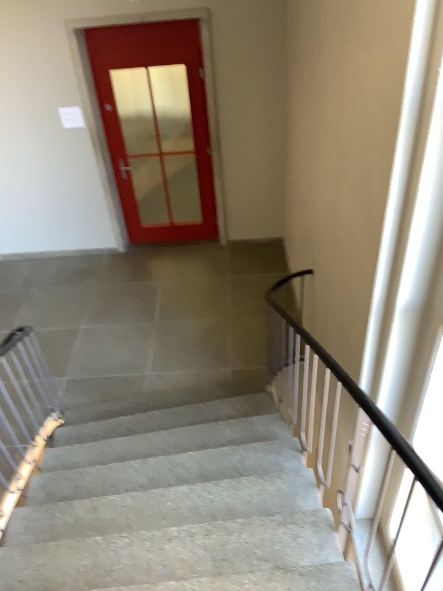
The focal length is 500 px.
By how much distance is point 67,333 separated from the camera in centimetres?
487

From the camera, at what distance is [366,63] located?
204cm

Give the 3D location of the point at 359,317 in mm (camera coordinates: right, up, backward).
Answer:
(658, -105, -2371)

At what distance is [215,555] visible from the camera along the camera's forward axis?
87.7 inches

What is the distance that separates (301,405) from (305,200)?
1833 mm

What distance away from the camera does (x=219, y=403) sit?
3835mm

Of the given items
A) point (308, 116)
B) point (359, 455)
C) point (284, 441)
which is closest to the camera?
point (359, 455)

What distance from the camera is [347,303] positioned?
263 centimetres

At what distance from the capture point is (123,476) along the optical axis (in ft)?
9.65

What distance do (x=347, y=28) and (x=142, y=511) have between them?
2.56m

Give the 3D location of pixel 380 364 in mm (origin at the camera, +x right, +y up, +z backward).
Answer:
(762, -329, -2386)

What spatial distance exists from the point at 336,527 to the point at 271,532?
0.30 meters

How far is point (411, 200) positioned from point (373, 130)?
35 centimetres

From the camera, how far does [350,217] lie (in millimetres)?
2456

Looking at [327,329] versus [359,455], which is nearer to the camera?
[359,455]

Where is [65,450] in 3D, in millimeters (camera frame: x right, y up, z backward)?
(-1052, -1046, -3366)

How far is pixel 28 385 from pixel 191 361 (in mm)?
1487

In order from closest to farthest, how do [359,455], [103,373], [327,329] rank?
[359,455] → [327,329] → [103,373]

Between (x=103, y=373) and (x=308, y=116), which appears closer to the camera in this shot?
(x=308, y=116)

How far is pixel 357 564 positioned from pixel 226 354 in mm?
2546

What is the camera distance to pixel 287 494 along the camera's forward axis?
2535 millimetres

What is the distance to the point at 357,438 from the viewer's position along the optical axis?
266cm

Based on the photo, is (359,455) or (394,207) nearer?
(394,207)
